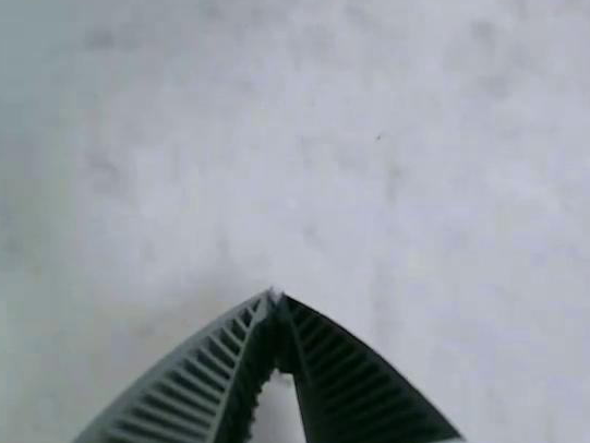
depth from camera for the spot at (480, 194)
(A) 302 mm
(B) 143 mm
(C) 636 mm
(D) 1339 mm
B
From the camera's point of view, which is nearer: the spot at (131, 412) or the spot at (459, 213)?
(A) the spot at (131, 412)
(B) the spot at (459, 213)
A
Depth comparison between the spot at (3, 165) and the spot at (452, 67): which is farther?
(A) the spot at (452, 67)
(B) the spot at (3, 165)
B
